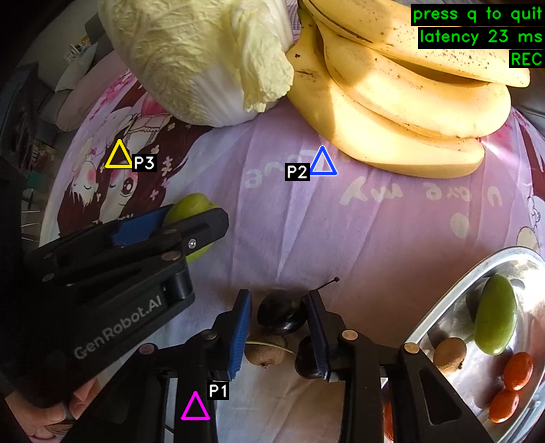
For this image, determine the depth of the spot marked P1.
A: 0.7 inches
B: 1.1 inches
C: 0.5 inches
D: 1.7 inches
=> D: 1.7 inches
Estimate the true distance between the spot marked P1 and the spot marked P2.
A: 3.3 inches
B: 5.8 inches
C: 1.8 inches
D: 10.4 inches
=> B: 5.8 inches
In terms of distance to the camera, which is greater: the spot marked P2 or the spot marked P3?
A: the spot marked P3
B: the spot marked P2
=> A: the spot marked P3
